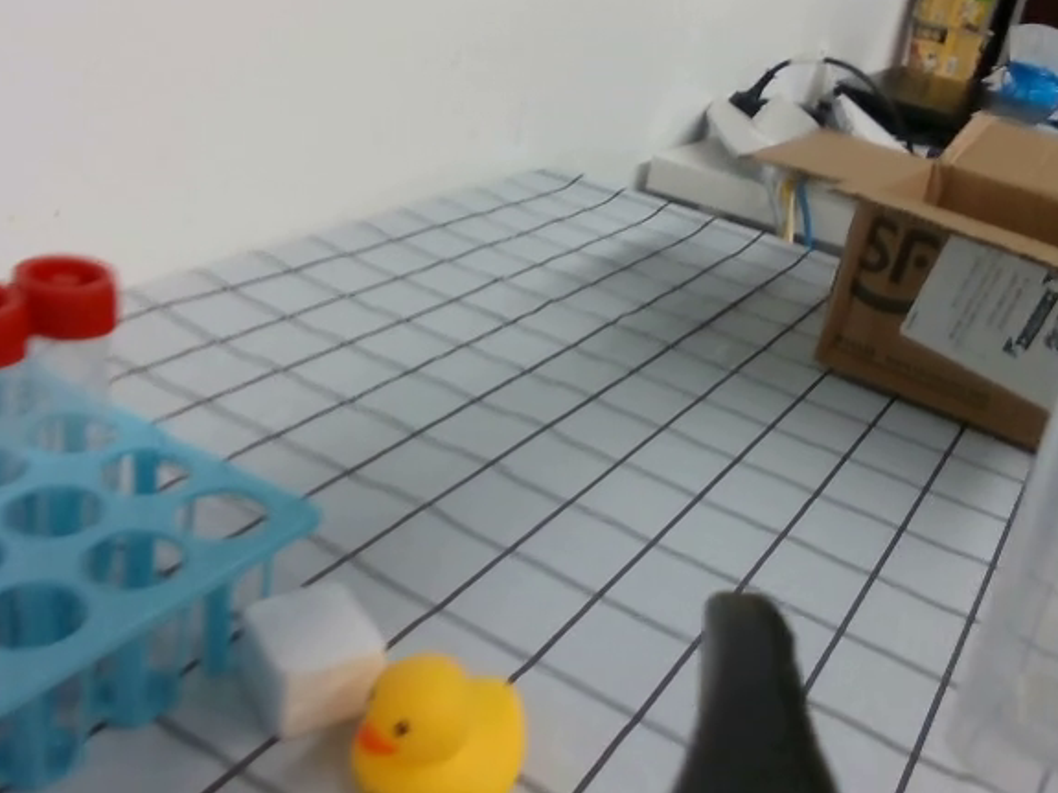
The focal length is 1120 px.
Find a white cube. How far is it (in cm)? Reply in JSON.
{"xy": [311, 655], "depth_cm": 31.6}
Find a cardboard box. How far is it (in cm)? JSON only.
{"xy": [968, 264], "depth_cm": 58.0}
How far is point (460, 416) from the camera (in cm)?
52.0
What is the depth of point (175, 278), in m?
0.605
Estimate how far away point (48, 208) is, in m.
0.523
